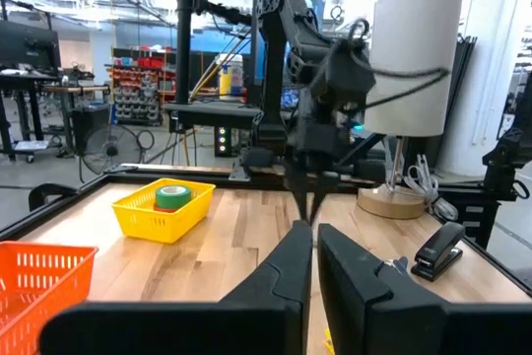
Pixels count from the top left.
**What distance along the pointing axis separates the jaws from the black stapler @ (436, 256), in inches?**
10.5

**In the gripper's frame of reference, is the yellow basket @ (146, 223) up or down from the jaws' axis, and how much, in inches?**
down by 6.5

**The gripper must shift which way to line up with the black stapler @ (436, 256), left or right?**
right

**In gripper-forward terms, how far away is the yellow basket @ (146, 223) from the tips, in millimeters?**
324

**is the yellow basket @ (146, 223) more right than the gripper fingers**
no

